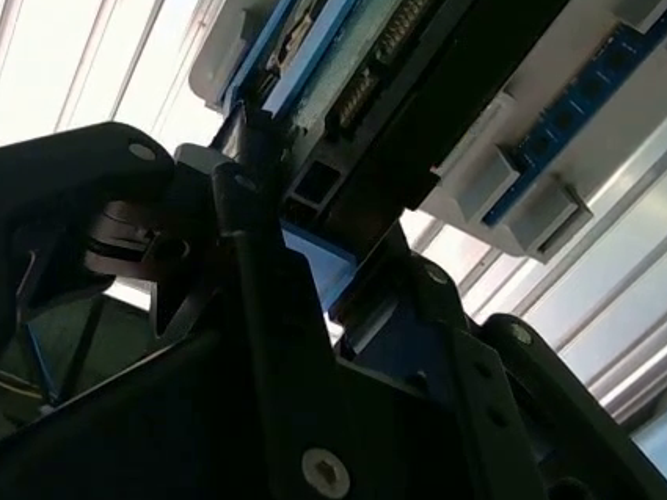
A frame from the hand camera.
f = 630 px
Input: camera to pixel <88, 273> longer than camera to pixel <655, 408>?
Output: no
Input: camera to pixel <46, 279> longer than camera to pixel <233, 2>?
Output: no
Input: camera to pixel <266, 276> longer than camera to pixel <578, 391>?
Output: no
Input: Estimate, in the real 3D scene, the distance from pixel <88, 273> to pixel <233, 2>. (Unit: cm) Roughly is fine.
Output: 20 cm
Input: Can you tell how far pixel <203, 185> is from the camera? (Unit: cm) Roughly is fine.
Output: 12 cm
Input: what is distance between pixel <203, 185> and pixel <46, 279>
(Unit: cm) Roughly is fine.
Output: 3 cm
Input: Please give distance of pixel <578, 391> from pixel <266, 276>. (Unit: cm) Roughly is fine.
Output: 6 cm
